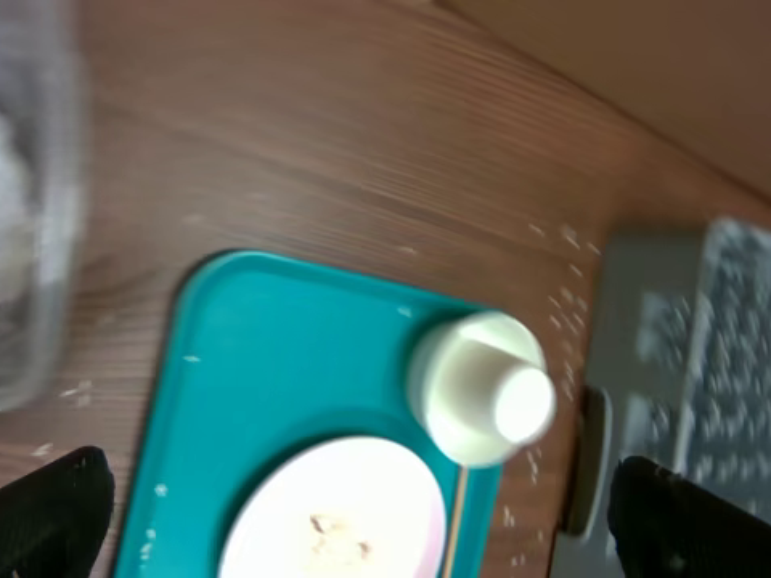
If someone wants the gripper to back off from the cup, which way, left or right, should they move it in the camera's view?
left
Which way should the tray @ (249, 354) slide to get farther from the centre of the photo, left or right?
left
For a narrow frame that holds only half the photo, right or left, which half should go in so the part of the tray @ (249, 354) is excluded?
right
